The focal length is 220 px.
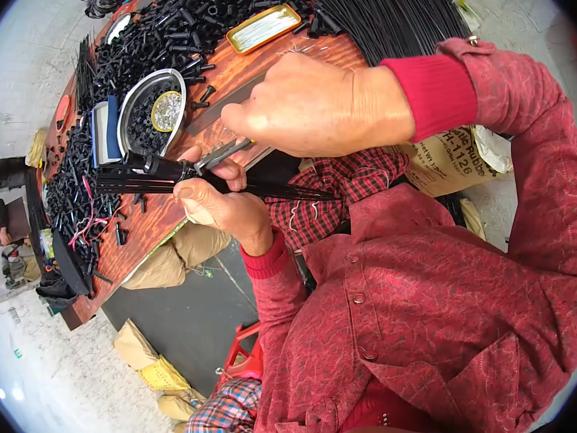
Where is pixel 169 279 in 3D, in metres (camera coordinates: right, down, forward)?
(-0.600, 0.323, 0.979)

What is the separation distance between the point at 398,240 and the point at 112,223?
27.39 inches

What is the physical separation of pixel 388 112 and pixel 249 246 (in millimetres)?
204

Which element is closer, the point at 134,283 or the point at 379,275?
the point at 379,275

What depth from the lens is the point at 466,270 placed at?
13.7cm

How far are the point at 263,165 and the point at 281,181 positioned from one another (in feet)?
0.288

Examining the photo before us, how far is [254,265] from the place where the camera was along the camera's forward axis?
0.917 ft

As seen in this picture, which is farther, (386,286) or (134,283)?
(134,283)

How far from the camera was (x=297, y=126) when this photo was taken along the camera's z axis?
13.7 cm

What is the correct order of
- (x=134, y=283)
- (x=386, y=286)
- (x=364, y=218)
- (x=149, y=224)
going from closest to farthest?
(x=386, y=286) → (x=364, y=218) → (x=149, y=224) → (x=134, y=283)

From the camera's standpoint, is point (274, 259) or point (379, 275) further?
point (274, 259)

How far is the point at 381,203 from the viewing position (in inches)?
17.20

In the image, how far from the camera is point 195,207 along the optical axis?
0.700 feet

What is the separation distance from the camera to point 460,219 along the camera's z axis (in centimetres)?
96.3

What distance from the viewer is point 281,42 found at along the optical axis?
33.4 centimetres

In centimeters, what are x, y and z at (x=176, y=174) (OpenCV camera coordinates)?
(-10.1, -3.7, 17.9)

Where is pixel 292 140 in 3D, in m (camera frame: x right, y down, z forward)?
(0.003, -0.052, 0.145)

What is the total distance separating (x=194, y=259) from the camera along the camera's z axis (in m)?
1.075

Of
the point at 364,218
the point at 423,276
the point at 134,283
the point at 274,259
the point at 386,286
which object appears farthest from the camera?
the point at 134,283

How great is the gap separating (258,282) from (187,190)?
17.5 cm

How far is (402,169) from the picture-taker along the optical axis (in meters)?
0.479

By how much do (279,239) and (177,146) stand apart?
0.994 feet

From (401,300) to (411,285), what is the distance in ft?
0.068
